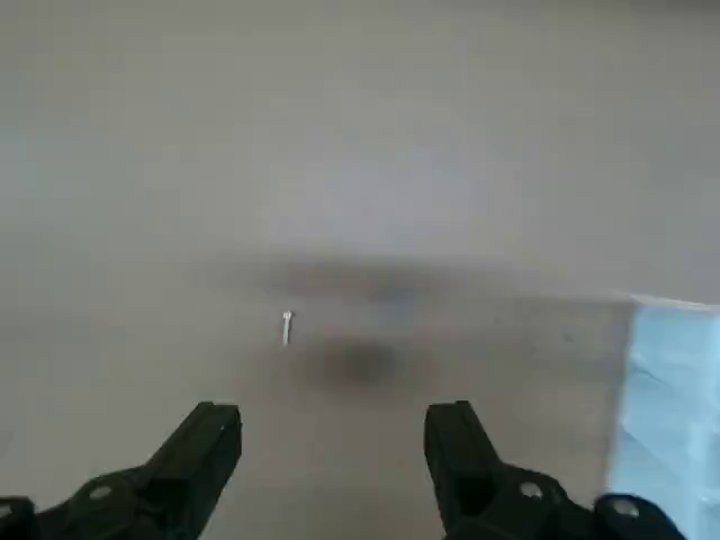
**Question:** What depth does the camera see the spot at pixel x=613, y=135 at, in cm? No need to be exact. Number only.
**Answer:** 35

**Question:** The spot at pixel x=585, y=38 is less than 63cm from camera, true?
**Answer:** Yes

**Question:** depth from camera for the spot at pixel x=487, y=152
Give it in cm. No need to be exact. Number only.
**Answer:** 35

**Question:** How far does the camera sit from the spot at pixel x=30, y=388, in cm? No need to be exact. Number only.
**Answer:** 37

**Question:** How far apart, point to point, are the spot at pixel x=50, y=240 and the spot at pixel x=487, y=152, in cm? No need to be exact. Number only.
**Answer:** 37

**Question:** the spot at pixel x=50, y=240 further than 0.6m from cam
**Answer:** No

